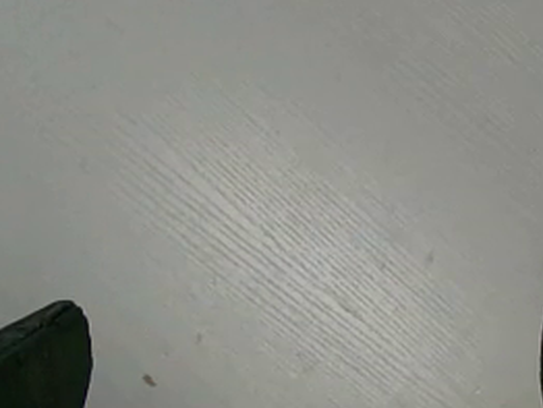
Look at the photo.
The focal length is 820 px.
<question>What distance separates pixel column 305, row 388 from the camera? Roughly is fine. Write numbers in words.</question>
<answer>forty centimetres</answer>
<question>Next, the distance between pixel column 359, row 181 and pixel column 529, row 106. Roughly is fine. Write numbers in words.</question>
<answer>eleven centimetres</answer>
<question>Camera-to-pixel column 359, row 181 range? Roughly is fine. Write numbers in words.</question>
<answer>forty-two centimetres</answer>
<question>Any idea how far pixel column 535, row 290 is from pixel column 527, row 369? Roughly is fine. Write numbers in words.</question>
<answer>four centimetres</answer>
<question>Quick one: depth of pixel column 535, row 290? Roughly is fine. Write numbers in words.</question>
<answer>forty-two centimetres</answer>
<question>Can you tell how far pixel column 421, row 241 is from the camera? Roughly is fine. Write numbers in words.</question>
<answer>forty-two centimetres</answer>
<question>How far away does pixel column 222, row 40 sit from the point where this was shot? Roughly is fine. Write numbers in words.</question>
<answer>forty-two centimetres</answer>
